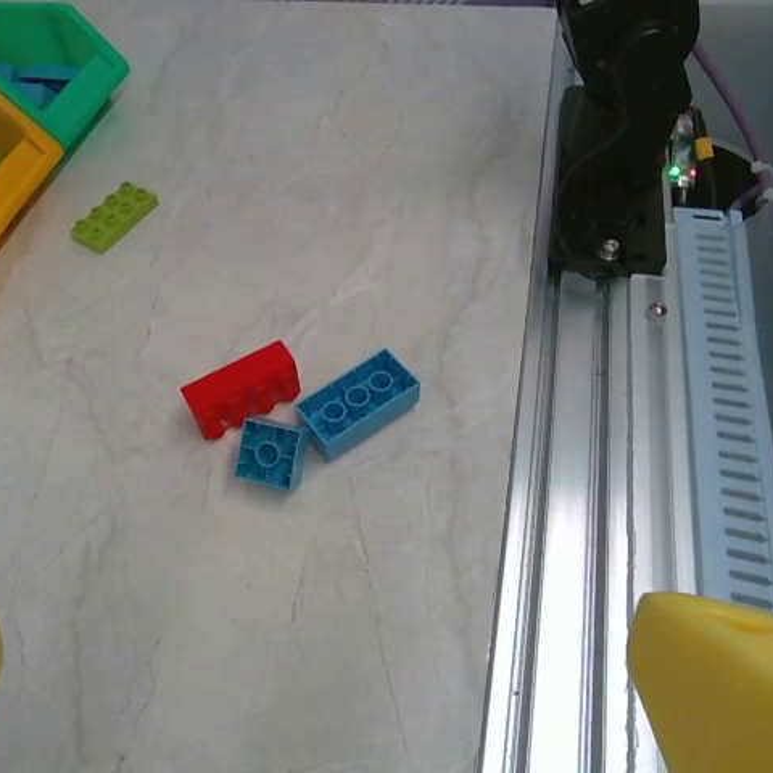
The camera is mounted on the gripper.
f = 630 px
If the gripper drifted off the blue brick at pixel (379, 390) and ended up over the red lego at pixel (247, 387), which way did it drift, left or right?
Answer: Left.
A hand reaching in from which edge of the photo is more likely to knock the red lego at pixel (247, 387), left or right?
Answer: Left.
